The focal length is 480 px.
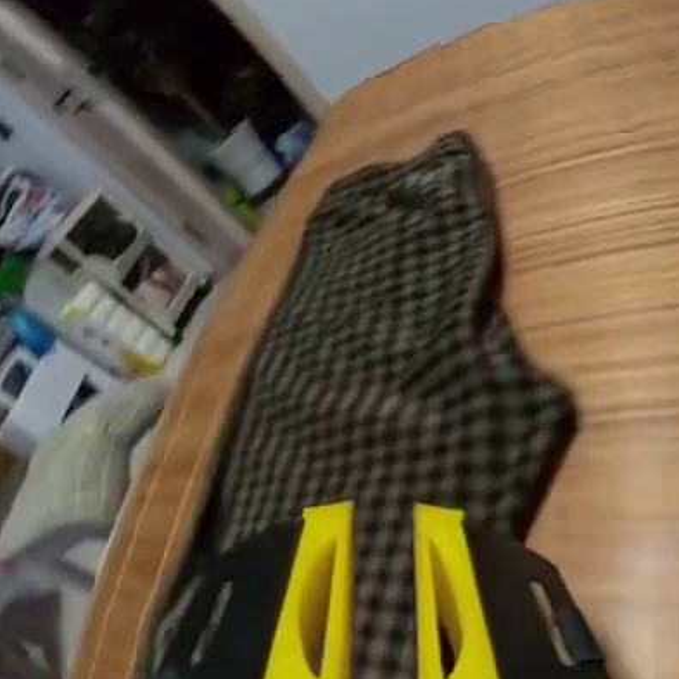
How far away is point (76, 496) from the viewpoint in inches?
31.63

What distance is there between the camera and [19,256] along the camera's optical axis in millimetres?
2281

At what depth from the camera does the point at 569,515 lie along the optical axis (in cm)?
22.1

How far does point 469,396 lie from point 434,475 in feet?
0.175

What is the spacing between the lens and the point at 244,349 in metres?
0.546

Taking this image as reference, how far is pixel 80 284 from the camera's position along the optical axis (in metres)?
2.363

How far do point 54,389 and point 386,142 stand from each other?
2.253 meters

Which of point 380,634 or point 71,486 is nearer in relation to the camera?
point 380,634

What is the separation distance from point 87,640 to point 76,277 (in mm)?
2301

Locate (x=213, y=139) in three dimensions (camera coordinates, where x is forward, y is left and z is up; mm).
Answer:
(3308, 847, 1410)

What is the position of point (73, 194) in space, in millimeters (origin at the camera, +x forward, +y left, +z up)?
(2435, 1371, 858)

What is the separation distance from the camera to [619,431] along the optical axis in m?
0.236

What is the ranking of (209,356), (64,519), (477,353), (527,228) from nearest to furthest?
(477,353) < (527,228) < (209,356) < (64,519)

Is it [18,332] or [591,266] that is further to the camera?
[18,332]

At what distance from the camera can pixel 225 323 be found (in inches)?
24.77

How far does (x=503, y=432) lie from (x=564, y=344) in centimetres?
8.4

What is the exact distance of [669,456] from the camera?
0.209 meters

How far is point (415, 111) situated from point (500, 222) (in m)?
0.436

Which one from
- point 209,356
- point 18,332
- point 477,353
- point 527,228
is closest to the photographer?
point 477,353

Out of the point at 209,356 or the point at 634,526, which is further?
the point at 209,356

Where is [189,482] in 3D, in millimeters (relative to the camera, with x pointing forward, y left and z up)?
(447, 148, -130)

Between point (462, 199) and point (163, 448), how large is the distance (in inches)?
15.75

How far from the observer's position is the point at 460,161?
48.4 centimetres
